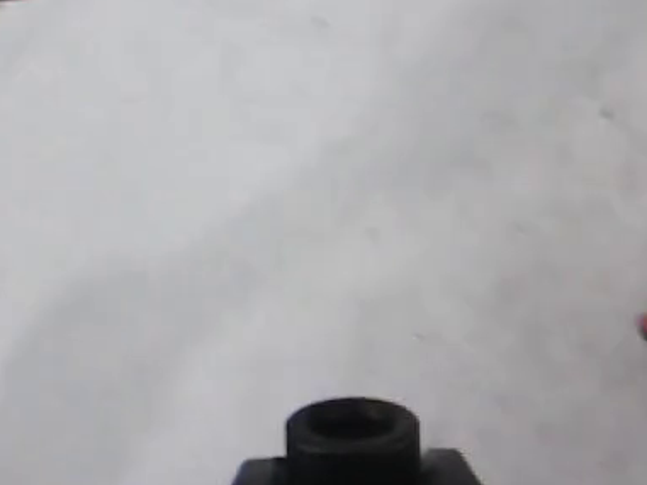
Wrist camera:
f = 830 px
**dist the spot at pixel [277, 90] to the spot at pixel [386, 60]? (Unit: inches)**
2.1

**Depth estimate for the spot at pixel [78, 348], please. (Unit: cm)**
37.9

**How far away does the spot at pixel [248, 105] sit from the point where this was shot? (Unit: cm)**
36.2

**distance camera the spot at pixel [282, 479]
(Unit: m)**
0.107

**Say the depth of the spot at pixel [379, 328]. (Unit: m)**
0.296

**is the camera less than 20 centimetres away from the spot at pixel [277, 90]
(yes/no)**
no

